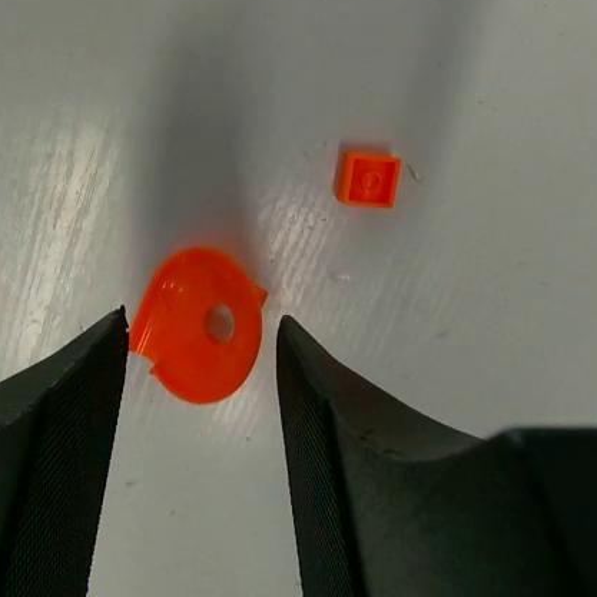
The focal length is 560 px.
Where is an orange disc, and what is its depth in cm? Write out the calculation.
Position in the image: (202, 361)
Endpoints: (154, 277), (249, 373)
Size in pixels = sqrt((249 - 154)^2 + (373 - 277)^2) = 135 px
Physical size: about 4.4 cm
Distance = focal length * physical size / size in pixels = 560 * 4.4 / 135 = 18.3 cm
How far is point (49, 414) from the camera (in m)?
0.086
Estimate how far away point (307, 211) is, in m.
0.181
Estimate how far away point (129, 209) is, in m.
0.178
